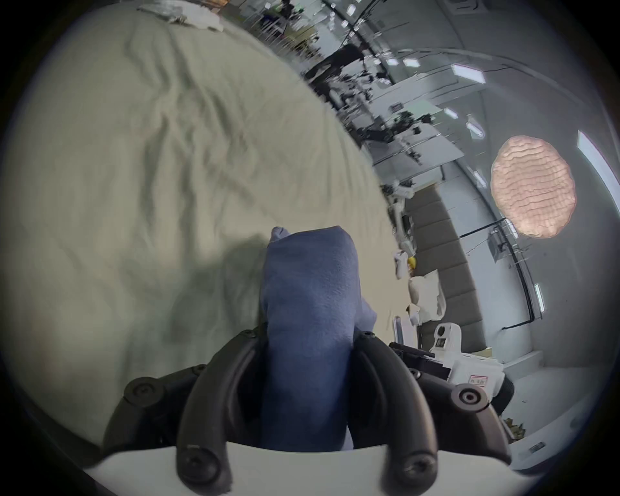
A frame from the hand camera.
Q: What is the depth value of the surface at (314, 369)?
(A) 15 cm
(B) 7 cm
A: B
Q: Depth to the surface at (307, 111), please.
(A) 11 cm
(B) 22 cm
(C) 48 cm
A: C
Q: Looking at this photo, what's the depth of the surface at (310, 191)?
(A) 20 cm
(B) 31 cm
A: B
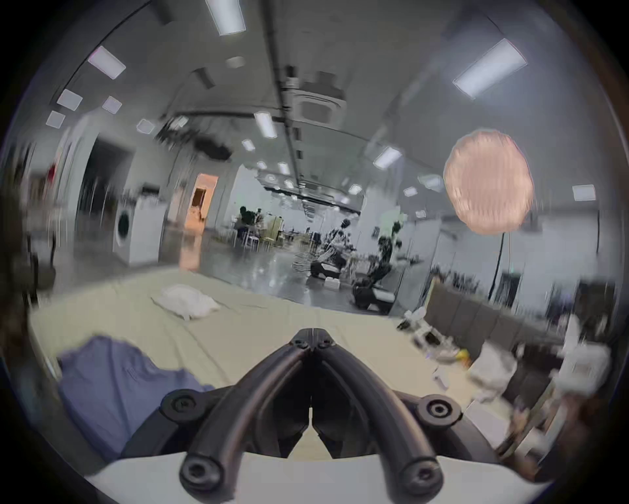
Q: What is the depth value of the surface at (434, 233)?
(A) 446 cm
(B) 274 cm
(C) 168 cm
(D) 103 cm
A: B
Q: Depth to the surface at (196, 345), please.
(A) 23 cm
(B) 11 cm
(C) 100 cm
(D) 48 cm
A: D
Q: Looking at this photo, what's the depth of the surface at (218, 269)?
(A) 489 cm
(B) 848 cm
(C) 283 cm
A: C
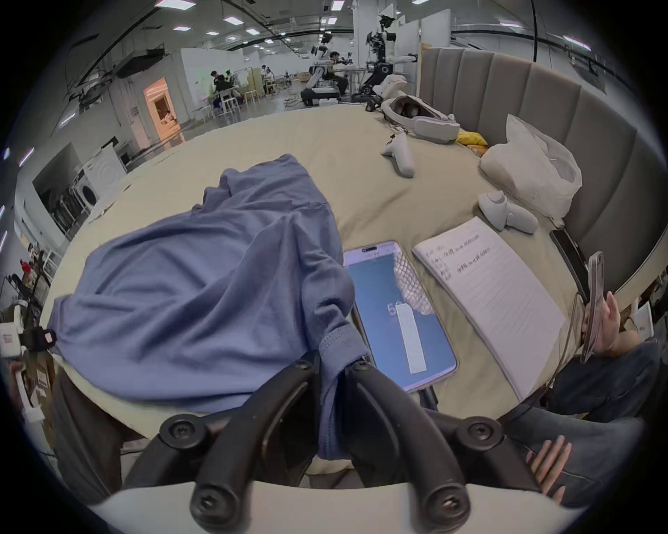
Q: What is the depth value of the surface at (473, 324)?
(A) 16 cm
(B) 29 cm
A: A
Q: Depth to the surface at (228, 232), please.
(A) 21 cm
(B) 11 cm
(C) 42 cm
(D) 6 cm
A: A
Q: Looking at this photo, what's the depth of the surface at (252, 228)?
(A) 46 cm
(B) 21 cm
(C) 10 cm
A: B
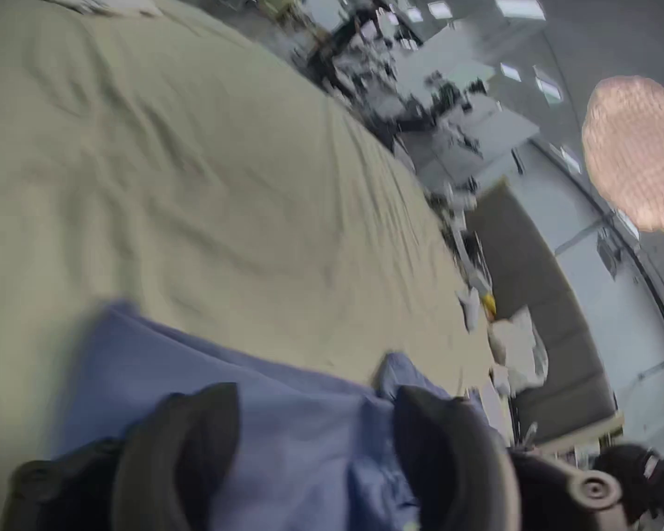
Q: What is the depth value of the surface at (199, 172)?
(A) 15 cm
(B) 33 cm
(C) 22 cm
(D) 10 cm
A: C
Q: Depth to the surface at (321, 409), please.
(A) 10 cm
(B) 19 cm
A: B
Q: Looking at this photo, what's the depth of the surface at (167, 276)?
(A) 23 cm
(B) 10 cm
(C) 7 cm
(D) 15 cm
A: D
